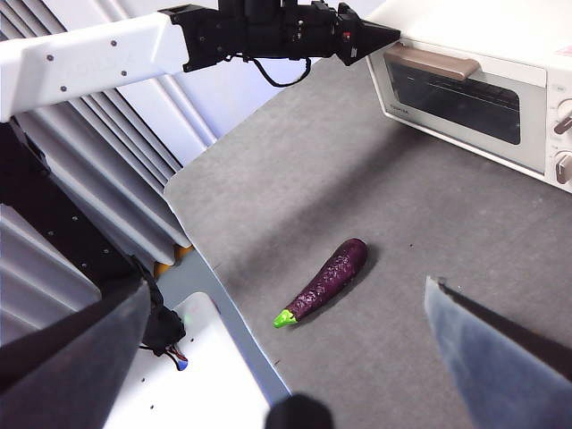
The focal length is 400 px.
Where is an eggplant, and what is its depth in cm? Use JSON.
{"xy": [344, 264], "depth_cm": 55.4}
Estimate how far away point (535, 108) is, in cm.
44.5
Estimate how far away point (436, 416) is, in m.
0.432
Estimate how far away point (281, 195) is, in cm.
74.4
